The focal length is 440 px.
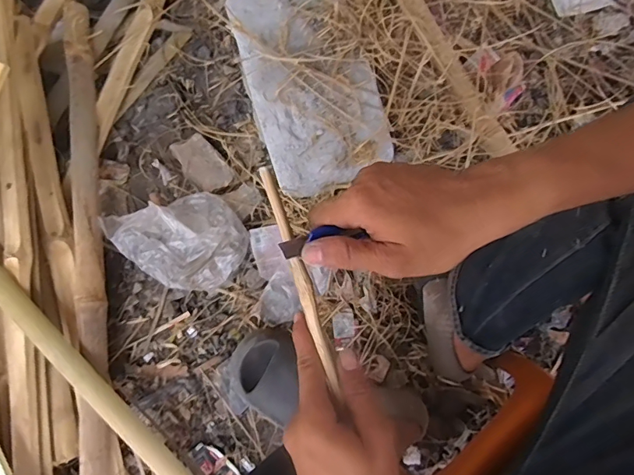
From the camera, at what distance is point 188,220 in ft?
2.277

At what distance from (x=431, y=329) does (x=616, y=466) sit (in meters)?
0.305

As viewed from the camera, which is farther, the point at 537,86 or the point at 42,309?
the point at 537,86

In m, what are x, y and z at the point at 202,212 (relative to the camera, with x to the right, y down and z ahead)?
(-0.186, -0.040, 0.706)

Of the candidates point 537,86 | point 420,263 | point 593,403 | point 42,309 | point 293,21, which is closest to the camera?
point 420,263

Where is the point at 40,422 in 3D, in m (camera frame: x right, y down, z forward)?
(-0.396, 0.265, 0.625)

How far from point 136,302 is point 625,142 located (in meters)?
0.689

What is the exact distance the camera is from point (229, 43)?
0.805 metres

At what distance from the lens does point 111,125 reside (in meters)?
0.748

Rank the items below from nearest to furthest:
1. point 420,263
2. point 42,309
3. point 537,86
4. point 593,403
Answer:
point 420,263
point 593,403
point 42,309
point 537,86

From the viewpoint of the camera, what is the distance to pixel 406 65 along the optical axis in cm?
72.4

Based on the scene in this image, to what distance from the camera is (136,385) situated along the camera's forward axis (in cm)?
69.9

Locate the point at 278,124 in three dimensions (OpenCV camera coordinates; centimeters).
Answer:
(-6.1, -17.7, 68.8)

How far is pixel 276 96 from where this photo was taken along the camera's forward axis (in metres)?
0.695

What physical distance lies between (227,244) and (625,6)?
0.831 m

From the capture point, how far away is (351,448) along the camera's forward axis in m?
0.301

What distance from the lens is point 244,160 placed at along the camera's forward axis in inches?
29.71

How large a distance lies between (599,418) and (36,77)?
88.1 centimetres

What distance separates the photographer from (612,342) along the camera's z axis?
1.271 ft

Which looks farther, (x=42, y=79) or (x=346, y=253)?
(x=42, y=79)

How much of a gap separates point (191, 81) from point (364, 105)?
1.049 ft

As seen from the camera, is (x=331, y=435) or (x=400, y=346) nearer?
(x=331, y=435)

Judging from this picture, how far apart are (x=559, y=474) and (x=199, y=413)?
50.9 cm
